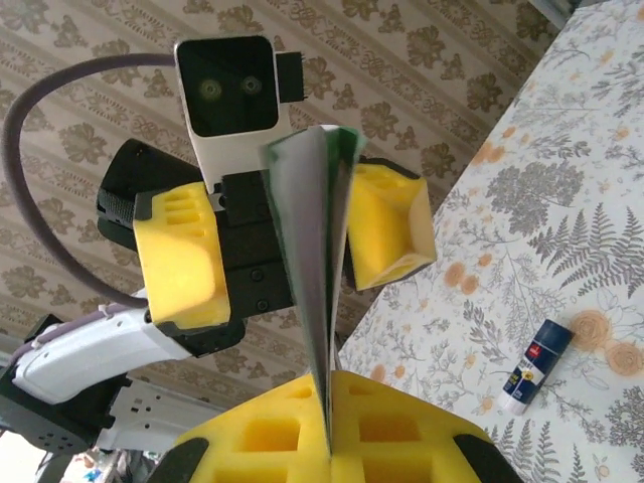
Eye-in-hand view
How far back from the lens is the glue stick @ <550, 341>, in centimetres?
36.9 cm.
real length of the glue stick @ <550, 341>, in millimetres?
95 mm.
